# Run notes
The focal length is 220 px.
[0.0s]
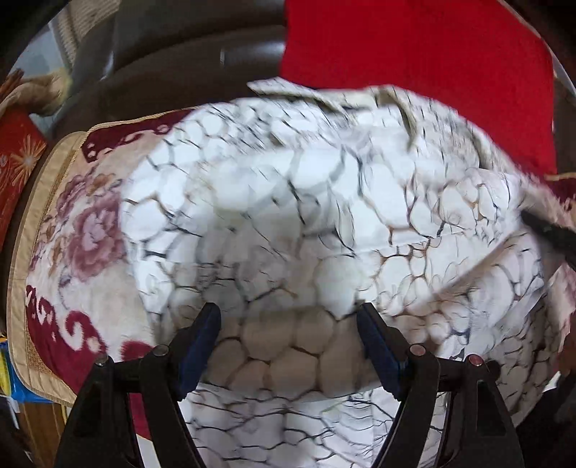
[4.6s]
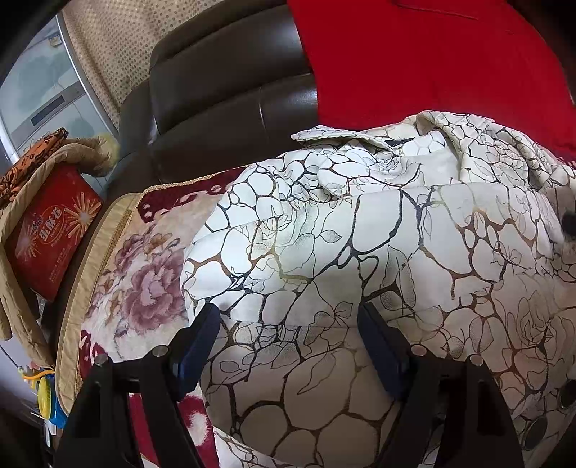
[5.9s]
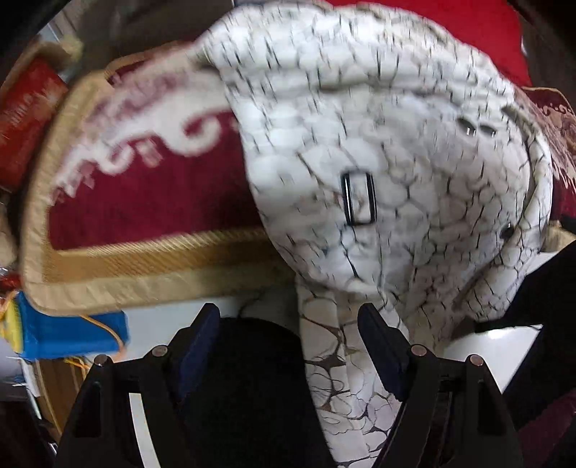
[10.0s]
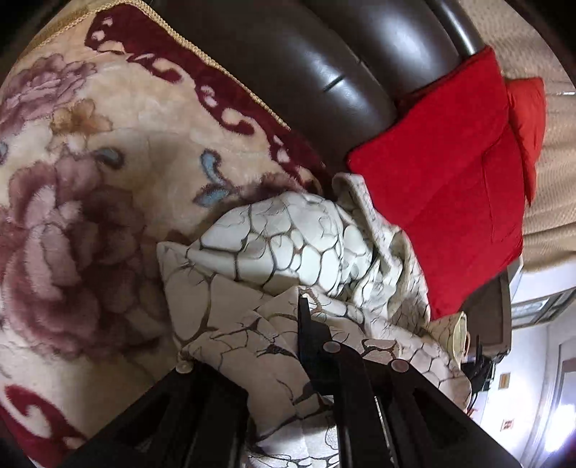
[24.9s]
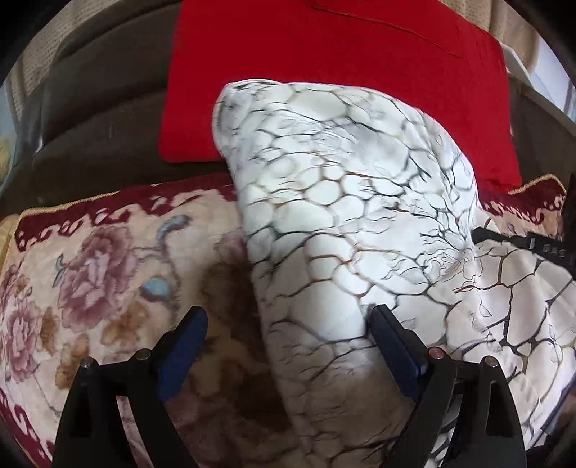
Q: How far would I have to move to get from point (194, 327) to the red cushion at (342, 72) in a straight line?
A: 44.5 centimetres
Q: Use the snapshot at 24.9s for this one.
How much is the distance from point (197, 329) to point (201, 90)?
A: 36.6 centimetres
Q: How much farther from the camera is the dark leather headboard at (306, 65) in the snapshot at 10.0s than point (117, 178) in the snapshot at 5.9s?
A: 5.0 centimetres
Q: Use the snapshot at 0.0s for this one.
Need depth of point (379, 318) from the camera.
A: 9.5 centimetres
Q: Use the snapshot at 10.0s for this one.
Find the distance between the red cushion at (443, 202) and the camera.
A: 40.5 centimetres
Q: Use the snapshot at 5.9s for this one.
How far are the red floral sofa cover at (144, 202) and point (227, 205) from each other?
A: 8.5 centimetres
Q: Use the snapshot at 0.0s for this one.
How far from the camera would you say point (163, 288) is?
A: 12.3 centimetres
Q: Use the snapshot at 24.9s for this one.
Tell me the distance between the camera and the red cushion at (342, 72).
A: 30.5 centimetres
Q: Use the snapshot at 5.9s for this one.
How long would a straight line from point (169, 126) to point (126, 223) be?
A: 10.7 centimetres
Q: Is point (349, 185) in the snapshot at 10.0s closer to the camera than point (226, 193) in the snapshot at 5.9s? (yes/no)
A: no
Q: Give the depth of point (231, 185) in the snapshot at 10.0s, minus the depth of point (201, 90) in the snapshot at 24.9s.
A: -9.6 centimetres
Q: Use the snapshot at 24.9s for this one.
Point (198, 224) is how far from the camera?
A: 20.9 centimetres
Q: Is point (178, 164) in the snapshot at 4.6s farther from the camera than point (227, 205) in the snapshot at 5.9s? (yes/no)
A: yes
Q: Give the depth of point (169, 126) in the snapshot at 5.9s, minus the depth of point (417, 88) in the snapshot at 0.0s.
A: -10.8 centimetres
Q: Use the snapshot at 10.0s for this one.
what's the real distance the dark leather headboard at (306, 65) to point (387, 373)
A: 33.7 centimetres
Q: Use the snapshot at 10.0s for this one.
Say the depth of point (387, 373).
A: 6.7 centimetres
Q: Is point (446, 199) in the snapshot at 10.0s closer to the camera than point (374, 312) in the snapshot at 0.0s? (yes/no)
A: no
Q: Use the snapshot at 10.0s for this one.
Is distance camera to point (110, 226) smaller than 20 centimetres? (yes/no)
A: yes
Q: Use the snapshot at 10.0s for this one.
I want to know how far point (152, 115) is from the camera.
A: 13.8 centimetres
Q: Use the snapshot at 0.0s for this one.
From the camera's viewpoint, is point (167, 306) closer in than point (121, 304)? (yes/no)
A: yes
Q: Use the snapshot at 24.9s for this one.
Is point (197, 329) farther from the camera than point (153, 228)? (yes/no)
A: no
